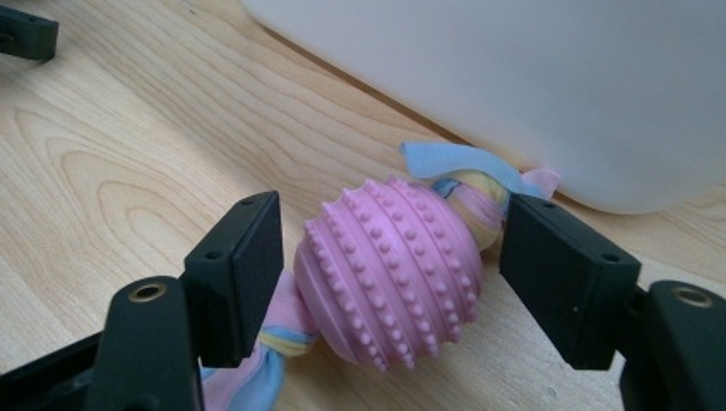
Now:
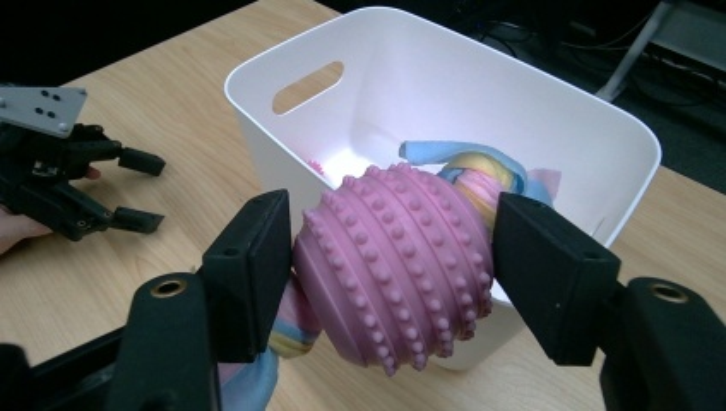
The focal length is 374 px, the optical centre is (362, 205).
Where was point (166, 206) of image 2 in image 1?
[66, 32]
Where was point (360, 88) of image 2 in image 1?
out of view
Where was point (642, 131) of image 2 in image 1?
out of view
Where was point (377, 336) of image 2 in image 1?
moved
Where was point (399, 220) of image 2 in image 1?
moved
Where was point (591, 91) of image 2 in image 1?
out of view
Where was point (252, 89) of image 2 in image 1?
out of view
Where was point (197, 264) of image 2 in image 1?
[127, 108]
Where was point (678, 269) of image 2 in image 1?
out of view
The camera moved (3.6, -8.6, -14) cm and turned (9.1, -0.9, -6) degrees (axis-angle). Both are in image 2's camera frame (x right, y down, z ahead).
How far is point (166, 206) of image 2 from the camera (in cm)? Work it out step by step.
Same point in image 1: (66, 32)
Lens distortion: small
Without the rotation = (66, 32) rotated by (-9.1, 0.9, 6) degrees = (109, 74)
Shift in y = 74 - 206 = -132 px
Pixels from centre = 74 - 205 = -131 px
Depth = (focal length * move down - pixels from centre * move ahead) / shift = (374 * (-8.6) - (-131) * (-14)) / (-132) = (-3216.4 - 1834) / (-132) = -5050.4 / (-132) = 38.3 cm
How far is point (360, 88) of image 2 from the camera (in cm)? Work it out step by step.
Same point in image 1: out of view, so can't triangulate
Depth ≈ 38.1 cm
